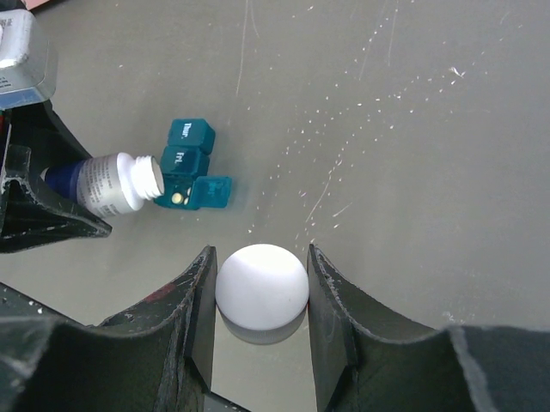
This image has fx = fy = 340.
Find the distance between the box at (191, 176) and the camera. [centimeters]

30.8 cm.

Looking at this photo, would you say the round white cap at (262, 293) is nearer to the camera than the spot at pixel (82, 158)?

Yes.

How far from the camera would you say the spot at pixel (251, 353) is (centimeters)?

27.0 cm.

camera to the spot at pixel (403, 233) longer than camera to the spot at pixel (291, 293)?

Yes.

